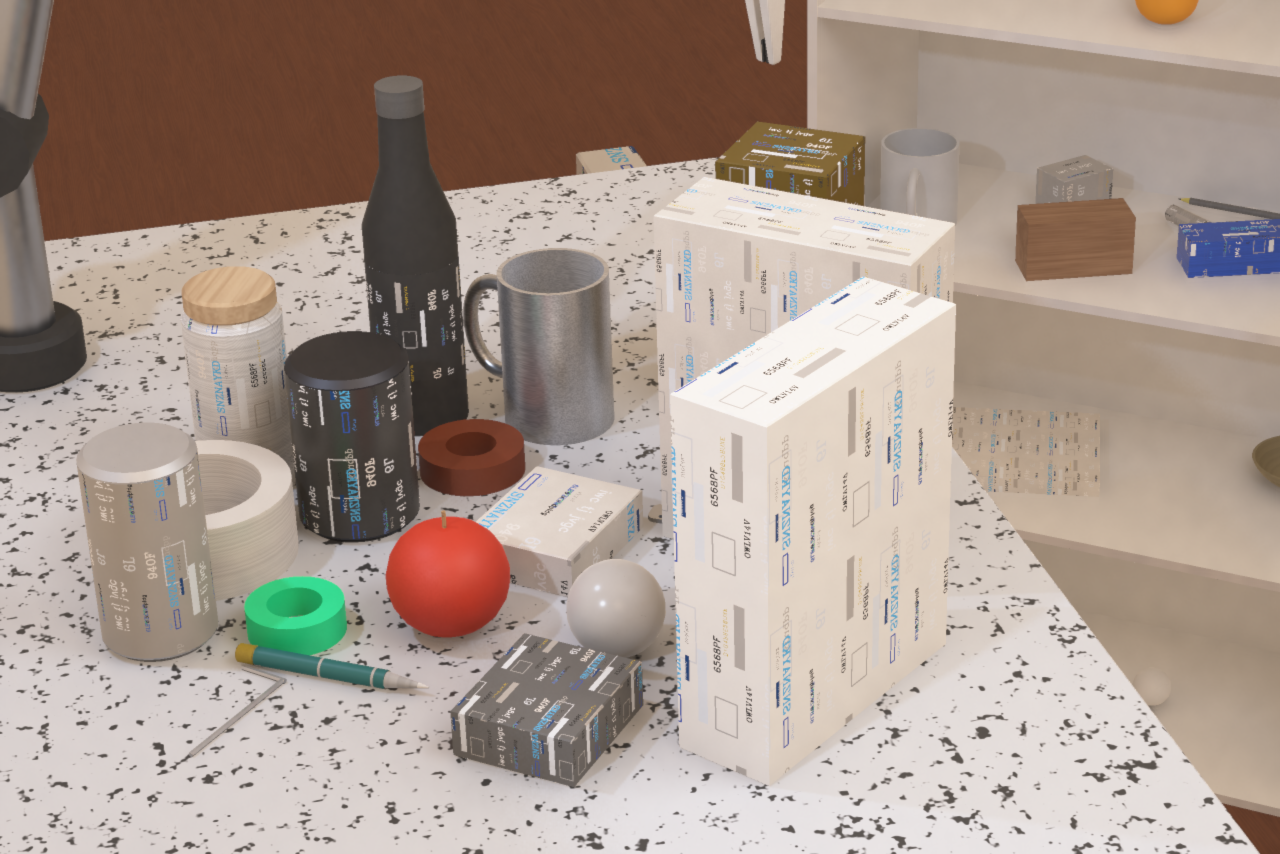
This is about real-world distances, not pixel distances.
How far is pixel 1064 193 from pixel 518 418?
1.25 m

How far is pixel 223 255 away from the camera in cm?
199.4

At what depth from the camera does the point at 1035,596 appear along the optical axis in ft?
5.05

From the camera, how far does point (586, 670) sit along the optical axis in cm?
143.2

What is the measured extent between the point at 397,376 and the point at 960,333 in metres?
1.61

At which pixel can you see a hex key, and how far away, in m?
(245, 709), 1.456 m

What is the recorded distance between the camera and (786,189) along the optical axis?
1630 mm

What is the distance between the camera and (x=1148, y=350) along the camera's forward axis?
9.850 ft

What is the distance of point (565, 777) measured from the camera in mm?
1387

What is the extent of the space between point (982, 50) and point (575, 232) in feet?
3.42

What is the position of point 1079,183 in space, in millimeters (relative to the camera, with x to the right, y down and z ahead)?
(465, -258, 2828)

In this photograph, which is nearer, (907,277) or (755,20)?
(907,277)

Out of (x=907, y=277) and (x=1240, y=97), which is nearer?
(x=907, y=277)

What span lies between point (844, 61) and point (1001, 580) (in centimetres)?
128.7

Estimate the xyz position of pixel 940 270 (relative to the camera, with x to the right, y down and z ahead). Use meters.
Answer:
(0.167, -0.087, 1.485)

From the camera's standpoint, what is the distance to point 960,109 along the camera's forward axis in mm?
2972

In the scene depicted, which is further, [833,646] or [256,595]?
[256,595]

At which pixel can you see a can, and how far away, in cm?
(352,435), 157.7 cm

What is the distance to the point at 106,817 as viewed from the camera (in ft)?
4.52
